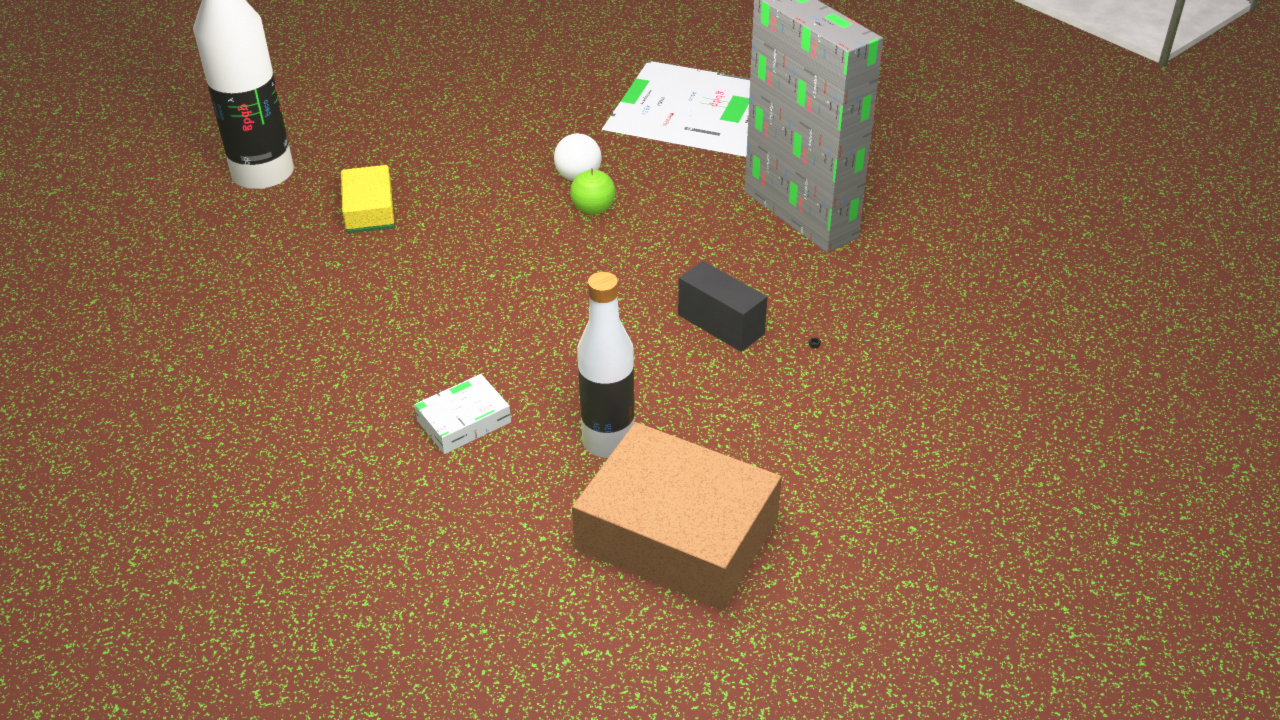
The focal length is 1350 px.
camera to the ball at (576, 155) distance pls
Report lengths in m.
approx. 1.86 meters

What's the range from the camera to the surface at (263, 114) (m)?
approx. 1.83 meters

In this picture, how far from the camera is the box at (677, 514) (m)?
approx. 1.36 meters

Depth to the surface at (367, 228), please. Report lengths in m.
approx. 1.82 meters

The surface at (674, 348) vs the surface at (633, 449): is the first one nearer the camera?
no

